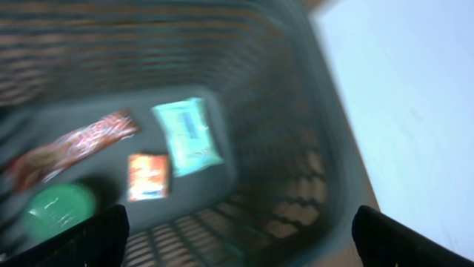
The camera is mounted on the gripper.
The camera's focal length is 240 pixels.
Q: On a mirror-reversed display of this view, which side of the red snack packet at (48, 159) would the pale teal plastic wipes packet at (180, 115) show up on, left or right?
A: Left
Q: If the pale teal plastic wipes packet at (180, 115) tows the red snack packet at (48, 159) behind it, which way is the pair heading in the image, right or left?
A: Right
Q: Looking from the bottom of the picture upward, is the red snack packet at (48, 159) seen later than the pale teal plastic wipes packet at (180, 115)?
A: No
